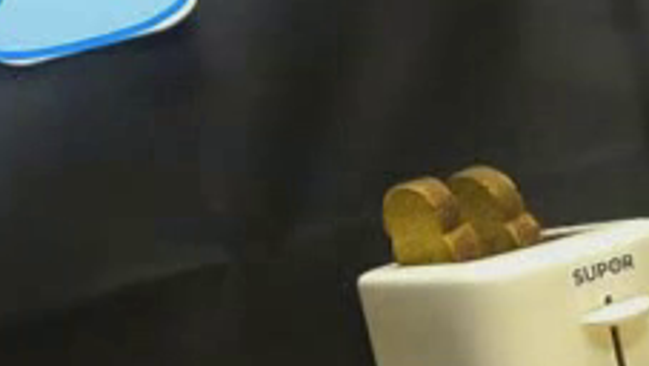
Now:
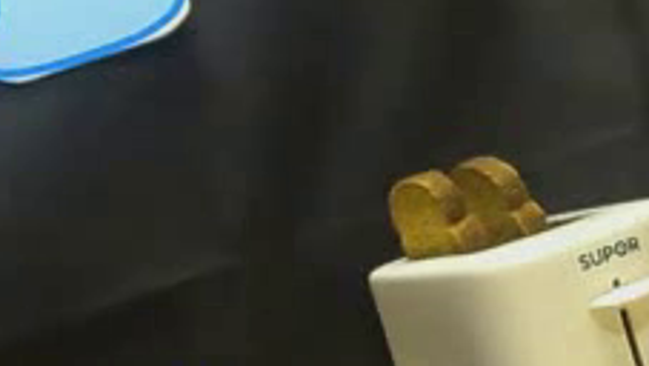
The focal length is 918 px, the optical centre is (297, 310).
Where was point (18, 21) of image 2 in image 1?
[22, 4]
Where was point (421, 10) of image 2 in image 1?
[426, 16]
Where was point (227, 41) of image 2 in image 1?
[229, 37]
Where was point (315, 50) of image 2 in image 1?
[317, 50]
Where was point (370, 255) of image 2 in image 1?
[360, 259]
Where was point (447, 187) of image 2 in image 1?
[443, 195]
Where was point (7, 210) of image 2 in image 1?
out of view
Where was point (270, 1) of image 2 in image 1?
out of view
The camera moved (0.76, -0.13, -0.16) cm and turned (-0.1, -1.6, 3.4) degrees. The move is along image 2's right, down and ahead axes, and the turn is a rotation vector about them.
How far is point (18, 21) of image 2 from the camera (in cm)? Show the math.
In image 1: (22, 4)
Lens distortion: too large to triangulate
Estimated depth ≈ 64.3 cm
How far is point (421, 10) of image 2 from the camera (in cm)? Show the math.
In image 1: (426, 16)
Lens distortion: too large to triangulate
Estimated depth ≈ 69.3 cm
